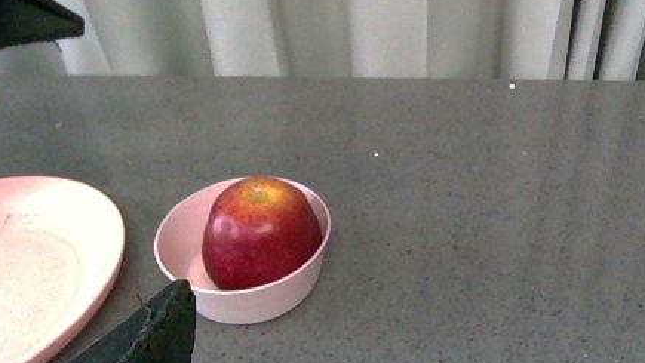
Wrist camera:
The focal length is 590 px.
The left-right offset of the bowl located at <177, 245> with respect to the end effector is 16.0 centimetres left.
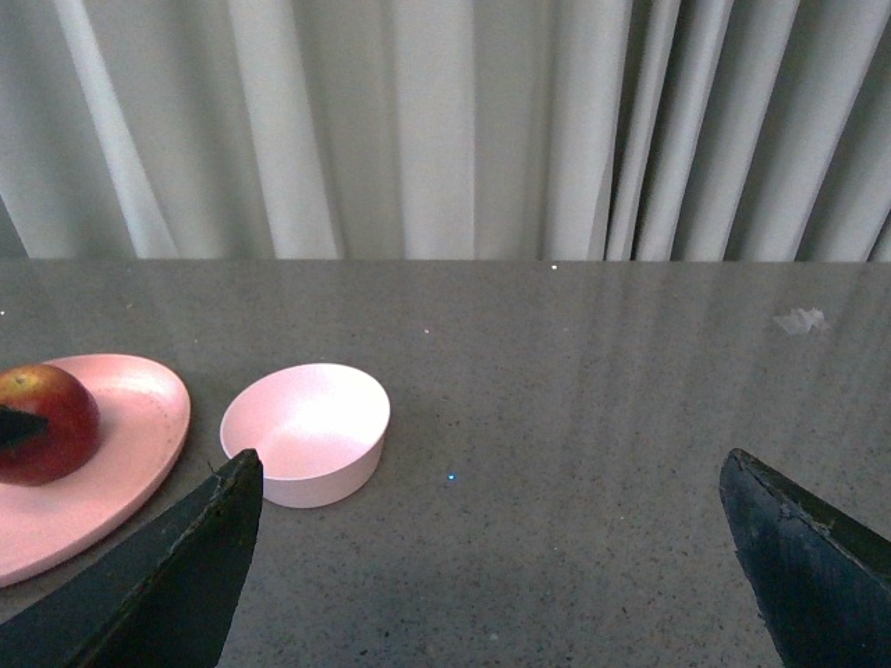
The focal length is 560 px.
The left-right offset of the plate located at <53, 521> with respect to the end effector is 27.4 centimetres left.
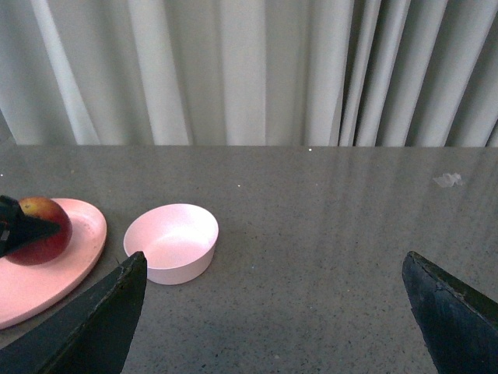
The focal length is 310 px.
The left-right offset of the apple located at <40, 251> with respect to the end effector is 26.6 centimetres left.
